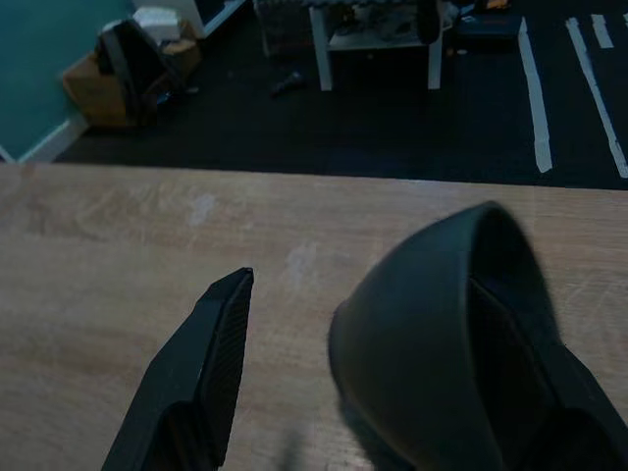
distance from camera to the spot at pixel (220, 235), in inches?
It's 10 in away.
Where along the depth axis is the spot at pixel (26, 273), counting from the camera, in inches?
It's about 10 in away.
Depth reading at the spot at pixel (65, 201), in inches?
11 in or so.
